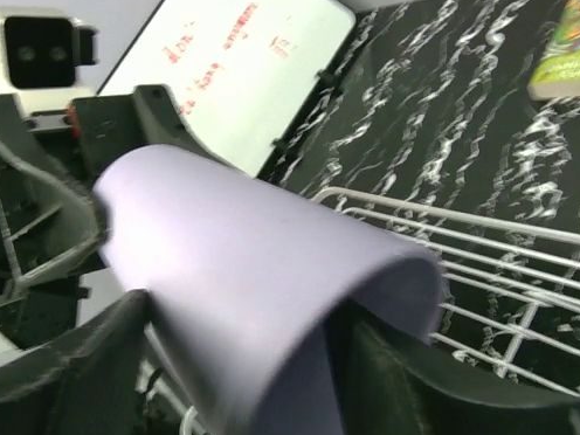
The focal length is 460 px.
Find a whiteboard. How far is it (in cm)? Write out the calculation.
Pixel: (240, 40)
Opposite edges: (159, 7), (303, 102)
Size in the image = sqrt((303 - 159)**2 + (102 - 7)**2) = 173 px
Actual size ~ 28.5 cm
Depth = focal length * actual size / size in the image = 460 * 28.5 / 173 = 75.8 cm
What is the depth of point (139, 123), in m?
0.279
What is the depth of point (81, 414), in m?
0.081
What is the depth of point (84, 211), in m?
0.177
